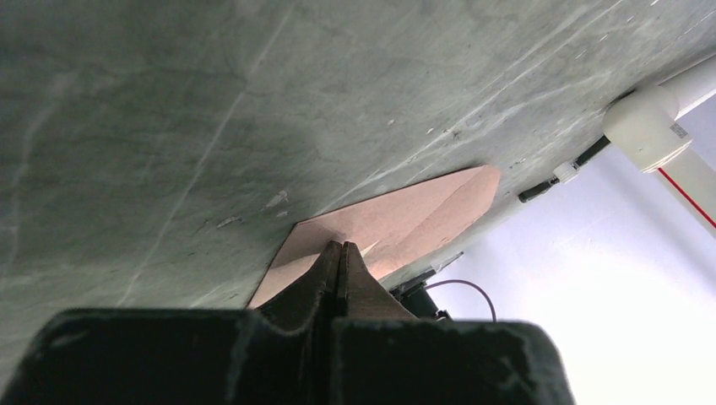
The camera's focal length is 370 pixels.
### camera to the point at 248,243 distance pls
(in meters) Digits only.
0.102

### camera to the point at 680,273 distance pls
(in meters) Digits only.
0.701

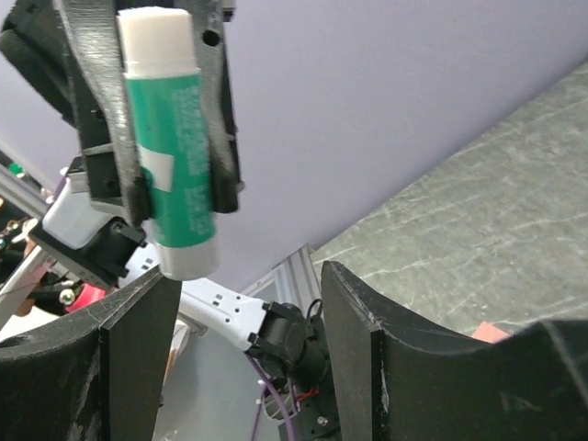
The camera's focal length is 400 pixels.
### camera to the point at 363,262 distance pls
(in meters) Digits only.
0.725

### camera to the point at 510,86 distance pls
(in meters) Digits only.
0.741

